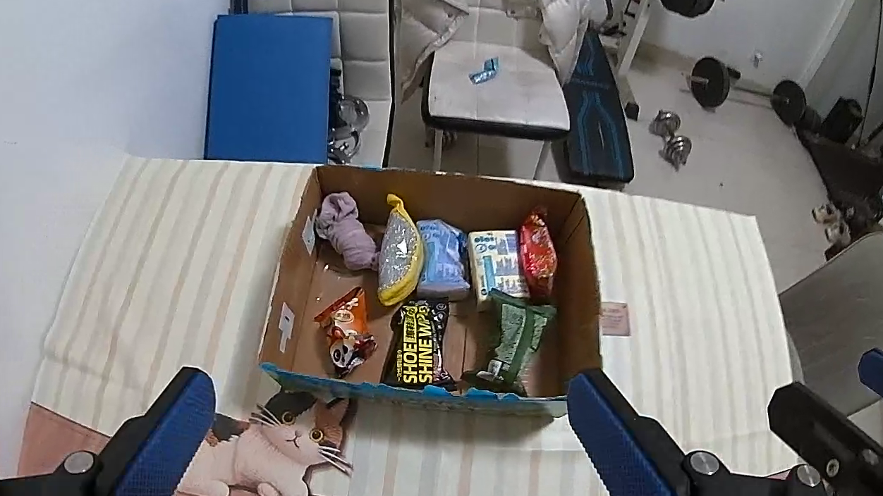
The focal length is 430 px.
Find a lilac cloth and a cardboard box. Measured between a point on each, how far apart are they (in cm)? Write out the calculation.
Lilac cloth: pixel (336, 220), depth ≈ 51.5 cm
Cardboard box: pixel (313, 277), depth ≈ 53.9 cm
Offset across the image ≈ 7.8 cm
Depth offset = 53.9 − 51.5 = 2.4 cm
Total distance = √(offset across the image² + depth offset²) = √(7.8² + 2.4²) = 8.2 cm
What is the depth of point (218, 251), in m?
0.57
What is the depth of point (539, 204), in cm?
50.6
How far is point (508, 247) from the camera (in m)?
0.51
